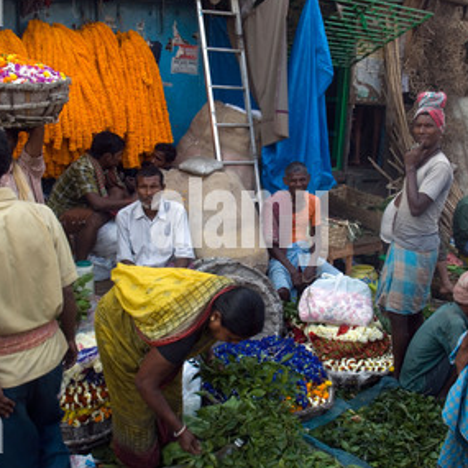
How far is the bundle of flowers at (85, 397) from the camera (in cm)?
297.7
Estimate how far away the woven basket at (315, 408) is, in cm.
331.1
